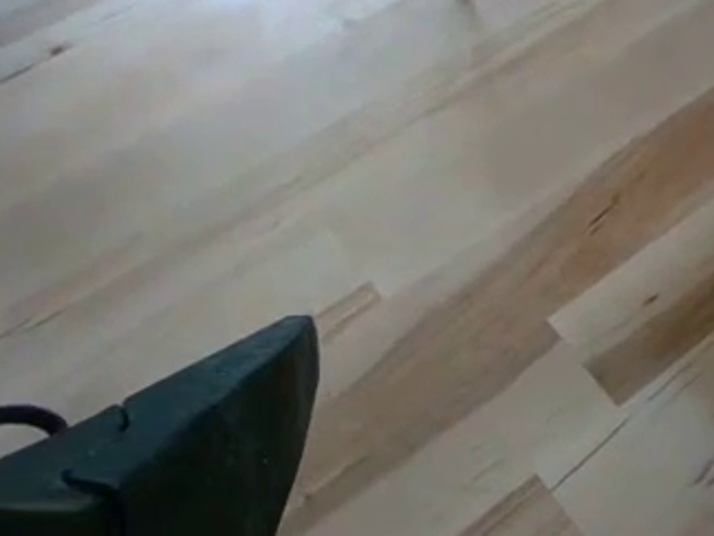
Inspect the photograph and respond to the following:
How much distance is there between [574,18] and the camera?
0.34 m

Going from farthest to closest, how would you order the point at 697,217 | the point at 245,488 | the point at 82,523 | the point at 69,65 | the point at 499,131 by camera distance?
the point at 69,65
the point at 499,131
the point at 697,217
the point at 245,488
the point at 82,523

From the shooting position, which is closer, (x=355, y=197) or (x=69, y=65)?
(x=355, y=197)

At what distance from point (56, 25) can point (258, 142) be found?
13.1cm

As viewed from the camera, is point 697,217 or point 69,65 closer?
point 697,217

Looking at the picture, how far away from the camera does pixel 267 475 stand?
0.307ft

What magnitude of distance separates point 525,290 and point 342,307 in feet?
0.25

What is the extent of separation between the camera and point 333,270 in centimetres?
30.7

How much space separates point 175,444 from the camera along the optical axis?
0.07 meters

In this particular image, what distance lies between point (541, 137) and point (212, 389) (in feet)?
0.87

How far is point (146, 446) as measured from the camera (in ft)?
0.23

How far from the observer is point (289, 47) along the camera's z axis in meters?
0.36

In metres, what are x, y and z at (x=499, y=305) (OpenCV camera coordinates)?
(0.059, 0.015, 0.289)

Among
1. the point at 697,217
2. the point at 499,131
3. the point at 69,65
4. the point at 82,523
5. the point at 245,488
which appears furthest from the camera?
the point at 69,65

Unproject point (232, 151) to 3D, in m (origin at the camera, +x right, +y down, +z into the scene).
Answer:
(-0.055, -0.054, 0.340)

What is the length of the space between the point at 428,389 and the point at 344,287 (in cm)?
5.6

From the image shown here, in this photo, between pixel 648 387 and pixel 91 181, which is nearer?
pixel 648 387

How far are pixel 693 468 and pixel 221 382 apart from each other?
0.735 ft

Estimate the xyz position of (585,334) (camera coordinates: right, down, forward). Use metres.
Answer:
(0.092, 0.027, 0.278)

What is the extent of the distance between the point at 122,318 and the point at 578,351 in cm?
18.5

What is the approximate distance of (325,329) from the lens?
297 mm

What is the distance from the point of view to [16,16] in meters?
0.39

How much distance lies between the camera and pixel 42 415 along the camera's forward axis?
0.29 m
